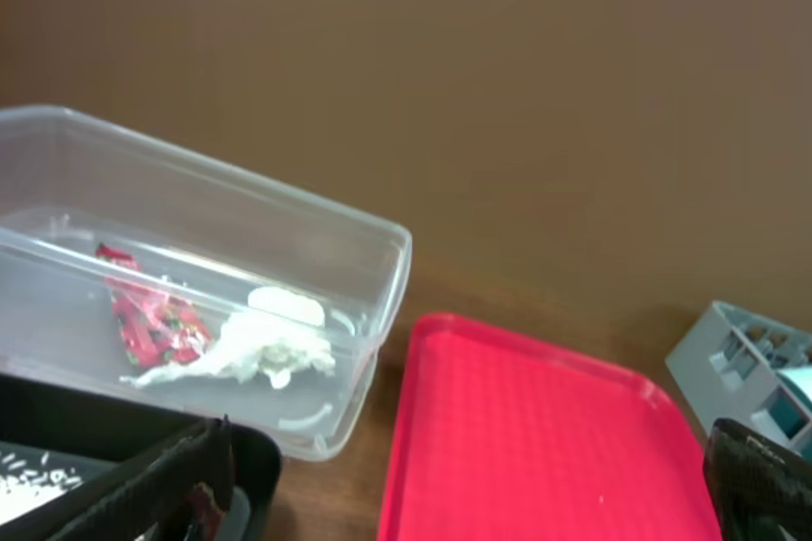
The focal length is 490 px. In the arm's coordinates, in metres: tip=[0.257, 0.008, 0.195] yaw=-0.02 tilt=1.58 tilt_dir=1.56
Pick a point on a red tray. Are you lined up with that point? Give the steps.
Red tray: pixel (548, 451)
Spot straight below the gripper: below the picture
Error right in the picture ≈ 0.148 m
Error up in the picture ≈ 0.234 m
Picture right, in the arm's axes = (cos(yaw), sin(yaw)) = (cos(-0.02), sin(-0.02)) = (1.000, -0.020)
Picture up, in the arm's axes = (-sin(yaw), cos(yaw)) = (0.020, 1.000)
Move = error right × picture right + error up × picture up = 0.148 × (1.000, -0.020) + 0.234 × (0.020, 1.000) = (0.153, 0.231) m
Goal = tip + move = (0.257, 0.008) + (0.153, 0.231) = (0.410, 0.239) m
Distance to move = √(0.153² + 0.231²) = 0.277 m
Lined up (within 0.02 m)? 0.277 ≥ 0.02, so no
